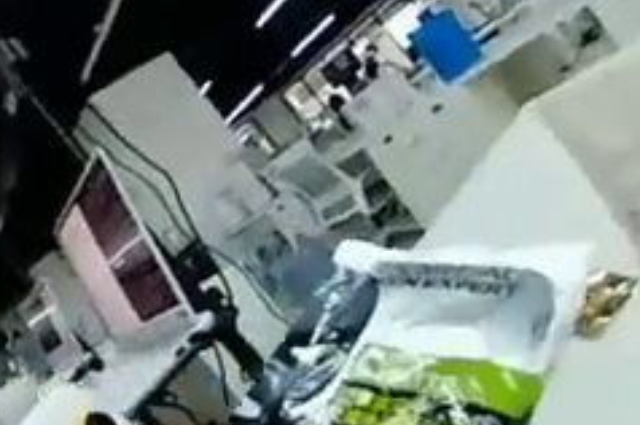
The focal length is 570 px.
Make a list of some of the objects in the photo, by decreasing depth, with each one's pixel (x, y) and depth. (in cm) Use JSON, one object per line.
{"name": "office chair", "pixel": [332, 195], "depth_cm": 375.6}
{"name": "blue box", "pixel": [445, 44], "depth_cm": 282.7}
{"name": "computer monitor", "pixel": [125, 273], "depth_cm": 73.4}
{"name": "gold foil wrapper", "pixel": [606, 294], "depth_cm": 37.5}

